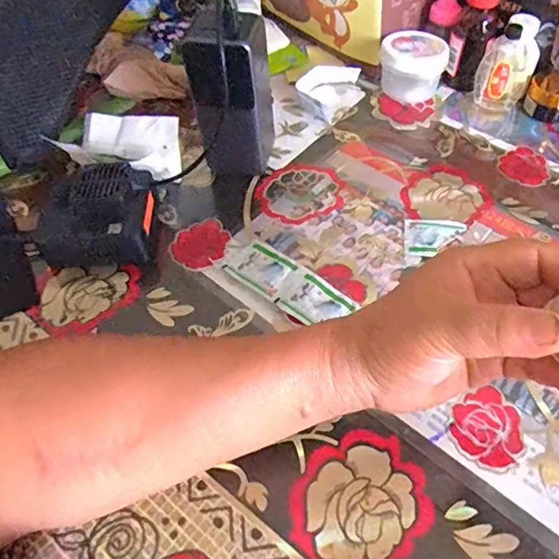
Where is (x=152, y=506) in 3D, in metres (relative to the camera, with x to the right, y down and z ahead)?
(-0.068, 0.123, 0.307)

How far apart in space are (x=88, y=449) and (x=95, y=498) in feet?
0.10

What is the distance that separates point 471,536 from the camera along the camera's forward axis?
0.927 ft

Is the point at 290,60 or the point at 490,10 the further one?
the point at 290,60

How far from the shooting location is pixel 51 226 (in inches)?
16.74

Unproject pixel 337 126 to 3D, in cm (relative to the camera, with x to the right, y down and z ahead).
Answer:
(5.9, -15.3, 49.1)

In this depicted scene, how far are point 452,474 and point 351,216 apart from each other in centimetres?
20.9

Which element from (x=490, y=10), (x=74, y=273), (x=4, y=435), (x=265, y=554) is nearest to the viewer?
(x=4, y=435)

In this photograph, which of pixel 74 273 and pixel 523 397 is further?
pixel 74 273

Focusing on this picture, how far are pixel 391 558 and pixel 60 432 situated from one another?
7.04 inches

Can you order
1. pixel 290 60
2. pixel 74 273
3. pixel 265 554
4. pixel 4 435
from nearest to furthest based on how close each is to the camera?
pixel 4 435 → pixel 265 554 → pixel 74 273 → pixel 290 60

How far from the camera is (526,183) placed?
42.9 centimetres

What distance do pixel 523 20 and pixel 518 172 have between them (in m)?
0.15

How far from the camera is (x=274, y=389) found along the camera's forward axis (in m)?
0.26

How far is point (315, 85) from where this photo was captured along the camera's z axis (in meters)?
0.51

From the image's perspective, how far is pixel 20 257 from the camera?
0.42 metres

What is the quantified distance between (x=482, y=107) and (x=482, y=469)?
1.206 feet

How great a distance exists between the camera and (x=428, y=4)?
500 millimetres

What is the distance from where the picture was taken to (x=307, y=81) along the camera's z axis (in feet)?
1.66

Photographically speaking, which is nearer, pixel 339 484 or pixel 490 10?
pixel 339 484

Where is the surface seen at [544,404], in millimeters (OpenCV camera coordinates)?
(169, 78, 318)

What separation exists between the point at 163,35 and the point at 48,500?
0.47 meters

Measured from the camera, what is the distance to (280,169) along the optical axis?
46.2 cm
